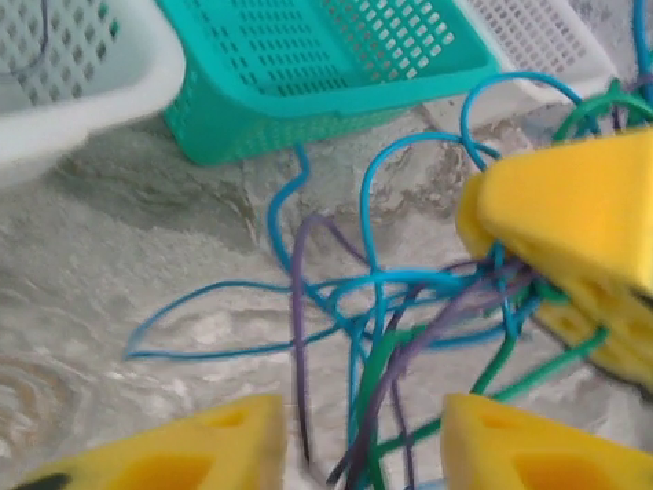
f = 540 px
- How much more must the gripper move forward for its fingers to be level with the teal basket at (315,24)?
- 446 millimeters
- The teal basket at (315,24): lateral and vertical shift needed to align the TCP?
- left: 42 millimeters and up: 22 millimeters
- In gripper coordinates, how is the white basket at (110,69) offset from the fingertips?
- left: 115 millimeters, up: 28 millimeters and forward: 181 millimeters
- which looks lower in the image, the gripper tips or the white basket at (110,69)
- the gripper tips
